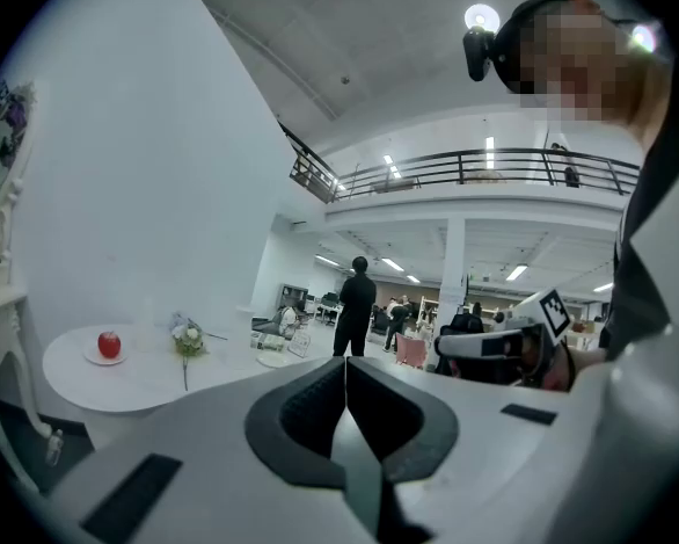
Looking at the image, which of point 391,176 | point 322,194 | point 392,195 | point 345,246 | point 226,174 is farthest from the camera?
point 345,246

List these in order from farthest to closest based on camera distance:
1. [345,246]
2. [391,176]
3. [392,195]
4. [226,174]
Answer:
[345,246]
[391,176]
[392,195]
[226,174]

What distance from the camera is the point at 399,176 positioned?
2.971 meters

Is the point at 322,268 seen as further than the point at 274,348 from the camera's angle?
Yes

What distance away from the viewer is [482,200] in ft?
5.774

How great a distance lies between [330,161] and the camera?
175.20 inches

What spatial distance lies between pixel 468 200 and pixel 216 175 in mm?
2683

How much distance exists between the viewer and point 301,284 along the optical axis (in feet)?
15.532

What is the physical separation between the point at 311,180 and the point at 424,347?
413.2 centimetres

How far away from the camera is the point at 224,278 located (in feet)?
2.987

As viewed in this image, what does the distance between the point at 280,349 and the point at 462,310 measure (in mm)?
1966

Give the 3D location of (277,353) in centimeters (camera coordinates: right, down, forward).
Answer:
(-32.0, 42.0, 82.6)

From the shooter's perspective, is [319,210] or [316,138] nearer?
[319,210]

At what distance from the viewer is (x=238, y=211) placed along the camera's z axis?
92.7 centimetres

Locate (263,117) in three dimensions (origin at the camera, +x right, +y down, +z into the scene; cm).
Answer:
(-53.4, -107.7, 91.4)

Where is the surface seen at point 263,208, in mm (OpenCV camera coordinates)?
(-501, -419, 1053)

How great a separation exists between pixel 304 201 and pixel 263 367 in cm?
313.3

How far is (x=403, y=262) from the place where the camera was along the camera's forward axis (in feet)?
15.318

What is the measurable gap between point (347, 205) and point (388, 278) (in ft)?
9.348

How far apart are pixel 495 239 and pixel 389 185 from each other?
7.005 ft

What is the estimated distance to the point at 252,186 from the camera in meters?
0.966

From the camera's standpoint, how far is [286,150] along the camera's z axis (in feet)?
3.641
